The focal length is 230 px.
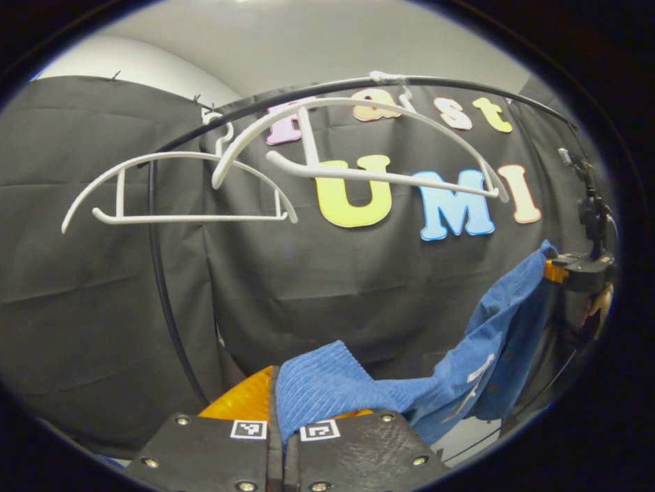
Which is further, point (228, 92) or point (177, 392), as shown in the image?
point (228, 92)

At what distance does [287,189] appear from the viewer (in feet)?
2.966

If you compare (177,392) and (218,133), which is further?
(218,133)

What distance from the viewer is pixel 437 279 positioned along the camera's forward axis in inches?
30.87

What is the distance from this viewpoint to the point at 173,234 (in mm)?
806

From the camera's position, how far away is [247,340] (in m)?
0.859

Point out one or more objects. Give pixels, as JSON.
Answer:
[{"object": "blue cloth", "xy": [327, 391]}]

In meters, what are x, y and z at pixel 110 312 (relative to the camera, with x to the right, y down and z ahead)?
(-0.782, 0.287, 0.496)

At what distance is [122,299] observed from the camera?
21.84 inches

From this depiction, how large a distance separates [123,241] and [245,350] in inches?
29.87

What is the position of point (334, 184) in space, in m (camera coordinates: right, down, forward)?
(0.037, -0.283, 0.888)

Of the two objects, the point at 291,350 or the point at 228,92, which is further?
the point at 228,92

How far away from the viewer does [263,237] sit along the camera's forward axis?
882 mm

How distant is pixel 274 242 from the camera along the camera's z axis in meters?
0.873

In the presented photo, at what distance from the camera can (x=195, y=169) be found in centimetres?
96.3

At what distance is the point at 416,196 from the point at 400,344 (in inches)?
25.78

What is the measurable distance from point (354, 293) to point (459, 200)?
2.019 feet

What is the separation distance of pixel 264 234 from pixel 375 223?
0.443 metres
